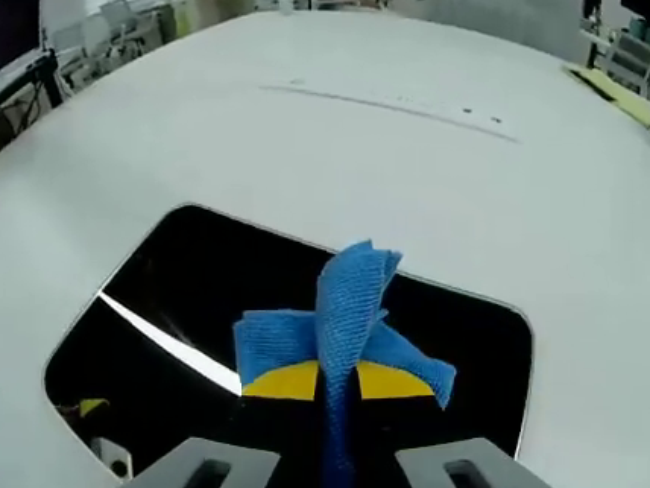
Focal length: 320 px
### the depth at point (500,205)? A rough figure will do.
20 cm

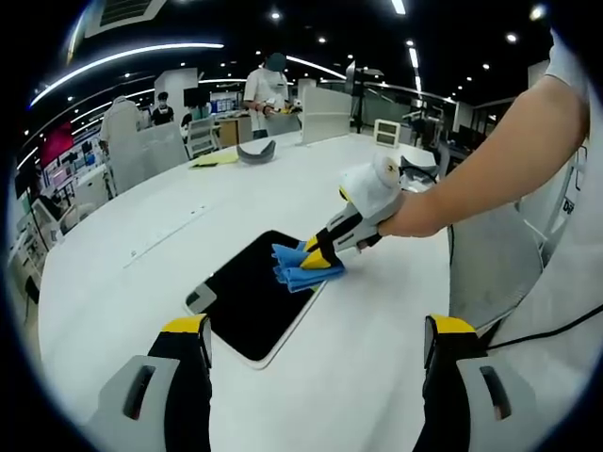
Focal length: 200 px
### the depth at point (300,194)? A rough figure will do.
56 cm

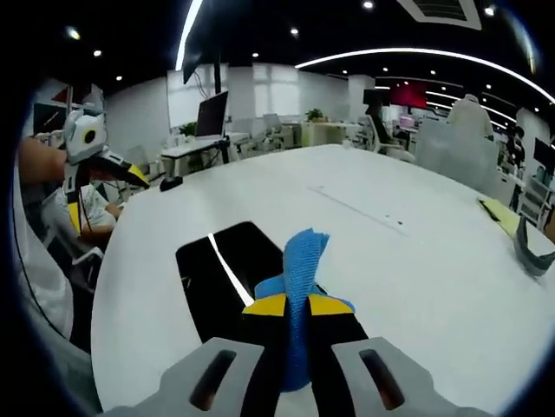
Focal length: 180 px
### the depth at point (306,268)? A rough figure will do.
12 cm

